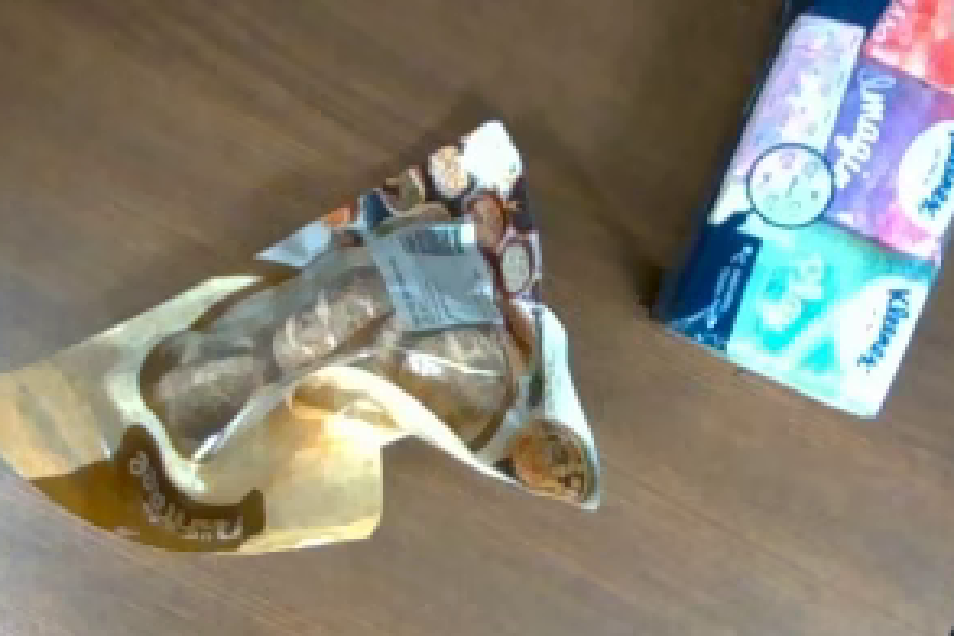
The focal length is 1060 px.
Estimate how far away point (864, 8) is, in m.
0.33
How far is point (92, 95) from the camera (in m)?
0.40
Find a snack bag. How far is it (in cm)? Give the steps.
Pixel: (206, 426)
Opposite edges: (113, 528), (549, 312)
Size in the image = sqrt((549 - 113)**2 + (528 - 312)**2) = 487 px
True size ~ 16.3 cm
Depth = focal length * true size / size in the image = 1060 * 16.3 / 487 = 35.5 cm
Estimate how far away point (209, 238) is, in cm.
40.2
